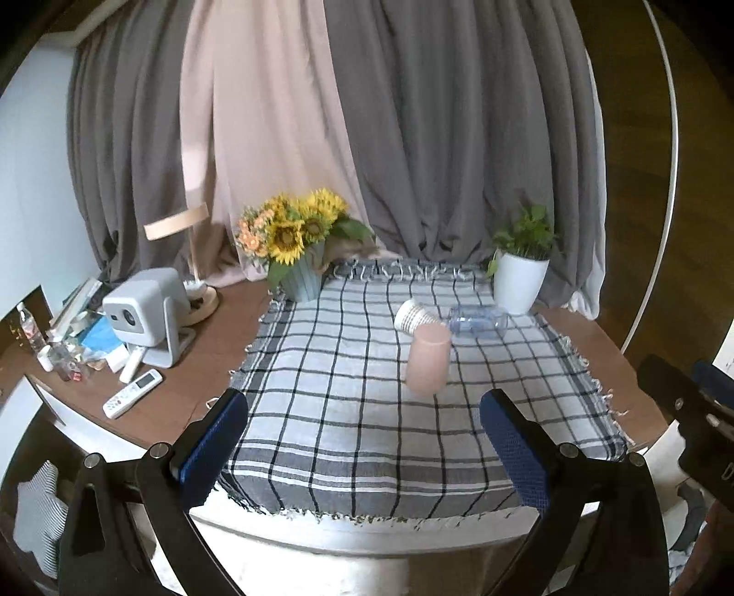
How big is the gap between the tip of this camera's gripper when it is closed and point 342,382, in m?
0.36

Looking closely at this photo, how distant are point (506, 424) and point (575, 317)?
77.6 cm

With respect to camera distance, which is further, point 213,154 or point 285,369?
point 213,154

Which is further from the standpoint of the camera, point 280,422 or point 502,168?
point 502,168

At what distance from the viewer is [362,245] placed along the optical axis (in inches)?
32.21

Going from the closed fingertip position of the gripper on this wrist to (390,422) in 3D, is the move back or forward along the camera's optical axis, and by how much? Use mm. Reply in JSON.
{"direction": "forward", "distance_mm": 277}

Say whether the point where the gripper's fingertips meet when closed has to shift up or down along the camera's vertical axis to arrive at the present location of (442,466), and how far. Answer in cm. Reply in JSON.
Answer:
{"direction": "down", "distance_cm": 17.9}

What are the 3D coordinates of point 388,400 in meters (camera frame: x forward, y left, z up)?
(0.446, -0.042, -0.146)

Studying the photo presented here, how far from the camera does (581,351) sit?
0.51m

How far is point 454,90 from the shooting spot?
20.23 inches

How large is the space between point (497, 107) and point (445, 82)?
0.482 feet

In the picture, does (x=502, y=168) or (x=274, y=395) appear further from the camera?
(x=502, y=168)

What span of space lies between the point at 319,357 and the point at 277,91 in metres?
0.67

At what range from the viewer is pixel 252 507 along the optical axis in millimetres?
369

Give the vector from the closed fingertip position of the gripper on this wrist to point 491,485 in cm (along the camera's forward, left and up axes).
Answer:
(17.2, -17.6, -20.5)

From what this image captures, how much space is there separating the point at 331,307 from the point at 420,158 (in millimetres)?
440

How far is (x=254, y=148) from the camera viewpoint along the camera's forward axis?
2.010 ft

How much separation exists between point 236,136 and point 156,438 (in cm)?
72.2

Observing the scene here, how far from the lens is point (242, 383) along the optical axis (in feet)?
1.56

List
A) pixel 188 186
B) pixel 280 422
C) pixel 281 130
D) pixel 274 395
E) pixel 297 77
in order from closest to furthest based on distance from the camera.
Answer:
pixel 280 422, pixel 274 395, pixel 297 77, pixel 281 130, pixel 188 186

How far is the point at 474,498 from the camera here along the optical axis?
0.32 m

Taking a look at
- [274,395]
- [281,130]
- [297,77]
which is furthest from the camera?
[281,130]

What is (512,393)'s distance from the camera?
0.44 meters

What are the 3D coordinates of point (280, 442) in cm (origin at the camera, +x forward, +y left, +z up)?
(37.6, 12.3, -19.6)

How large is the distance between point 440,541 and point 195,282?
92.5cm

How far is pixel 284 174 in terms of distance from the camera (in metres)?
0.67

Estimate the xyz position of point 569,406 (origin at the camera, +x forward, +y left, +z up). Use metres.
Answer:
(0.385, -0.371, -0.173)
